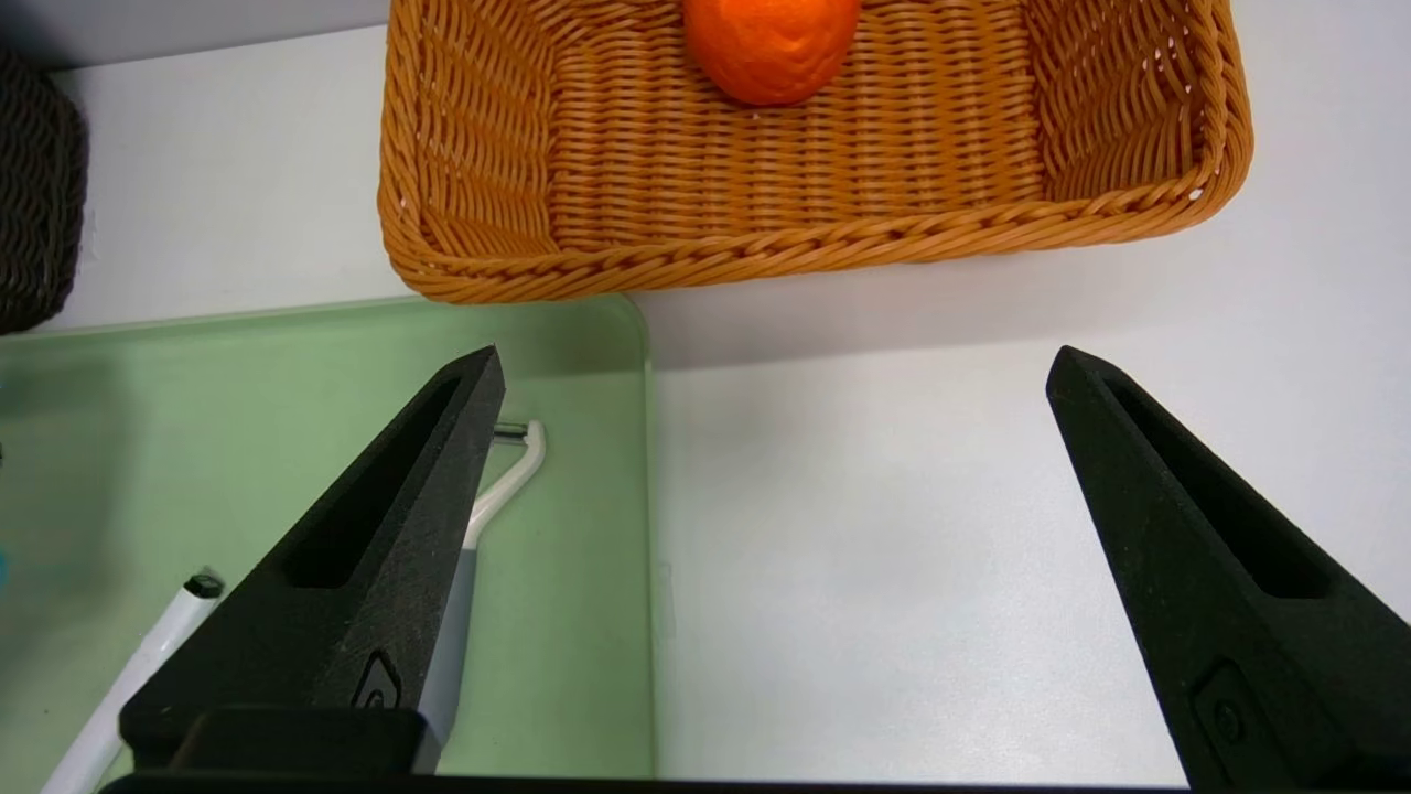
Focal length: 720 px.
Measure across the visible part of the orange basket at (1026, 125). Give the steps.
Actual size ~ 29.4 cm
Edge pixels: (381, 151), (1251, 151)
Apparent size = 1251 - 381 = 870 px
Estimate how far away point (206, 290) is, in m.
0.371
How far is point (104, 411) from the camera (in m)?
0.357
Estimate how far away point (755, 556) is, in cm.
30.2
